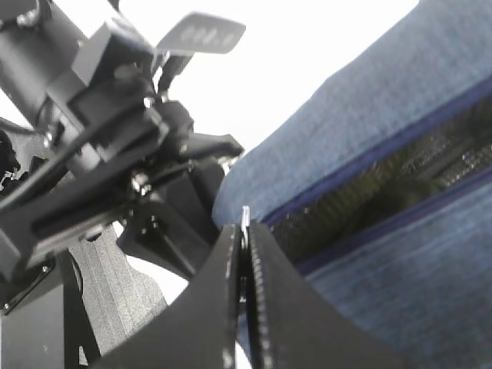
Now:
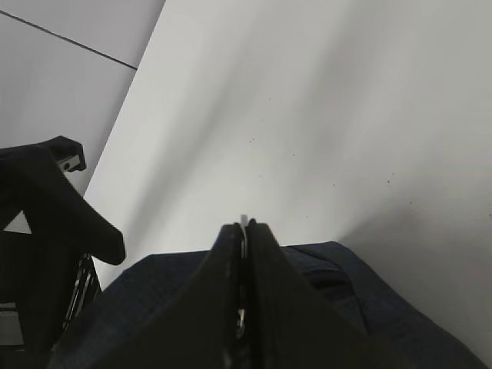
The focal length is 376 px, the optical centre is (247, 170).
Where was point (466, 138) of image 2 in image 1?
out of view
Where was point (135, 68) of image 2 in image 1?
out of view
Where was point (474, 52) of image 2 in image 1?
out of view
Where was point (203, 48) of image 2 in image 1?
out of view
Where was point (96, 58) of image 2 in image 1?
out of view
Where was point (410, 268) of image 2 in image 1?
out of view
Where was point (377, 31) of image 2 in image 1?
out of view
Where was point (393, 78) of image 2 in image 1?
out of view
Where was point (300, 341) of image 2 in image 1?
on the gripper
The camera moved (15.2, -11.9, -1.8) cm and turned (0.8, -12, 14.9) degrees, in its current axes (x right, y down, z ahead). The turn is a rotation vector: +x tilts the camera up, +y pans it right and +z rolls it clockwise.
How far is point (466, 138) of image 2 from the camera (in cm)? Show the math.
Match in image 1: out of view, so can't triangulate
Depth by eye ~ 24.5 cm
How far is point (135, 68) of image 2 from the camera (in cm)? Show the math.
Match in image 1: out of view, so can't triangulate
Depth by eye ~ 76.4 cm
